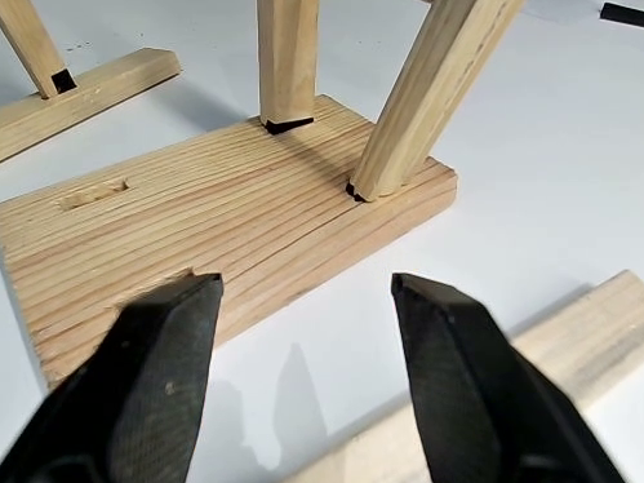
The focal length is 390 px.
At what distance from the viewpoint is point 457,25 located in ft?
0.504

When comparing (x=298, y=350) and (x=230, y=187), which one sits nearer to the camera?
(x=298, y=350)

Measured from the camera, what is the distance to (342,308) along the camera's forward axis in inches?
7.80

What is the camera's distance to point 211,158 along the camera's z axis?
0.249m

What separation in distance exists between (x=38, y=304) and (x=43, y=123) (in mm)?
184

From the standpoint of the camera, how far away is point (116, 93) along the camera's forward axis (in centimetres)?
33.1

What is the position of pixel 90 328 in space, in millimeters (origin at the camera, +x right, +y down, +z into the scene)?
(-96, 37, 163)

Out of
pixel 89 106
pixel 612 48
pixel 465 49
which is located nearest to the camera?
pixel 465 49

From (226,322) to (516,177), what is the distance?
8.89 inches

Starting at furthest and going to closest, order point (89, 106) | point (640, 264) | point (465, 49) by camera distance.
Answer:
point (89, 106), point (640, 264), point (465, 49)

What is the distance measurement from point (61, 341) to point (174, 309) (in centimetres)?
11.8

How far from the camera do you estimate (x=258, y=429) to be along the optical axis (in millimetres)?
156

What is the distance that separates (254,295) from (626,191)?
10.50 inches

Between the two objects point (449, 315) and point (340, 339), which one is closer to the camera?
point (449, 315)

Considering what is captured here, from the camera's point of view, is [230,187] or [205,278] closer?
[205,278]

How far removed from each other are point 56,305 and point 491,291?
0.209m

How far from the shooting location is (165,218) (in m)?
0.209

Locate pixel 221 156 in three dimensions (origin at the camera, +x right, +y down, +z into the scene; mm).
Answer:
(-64, -53, 251)

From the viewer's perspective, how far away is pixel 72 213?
210 mm

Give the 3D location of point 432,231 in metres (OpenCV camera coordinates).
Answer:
(0.068, -0.006, 0.240)

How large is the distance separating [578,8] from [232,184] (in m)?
0.599

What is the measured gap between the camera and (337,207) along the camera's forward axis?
21.8 cm

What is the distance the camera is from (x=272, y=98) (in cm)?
26.1
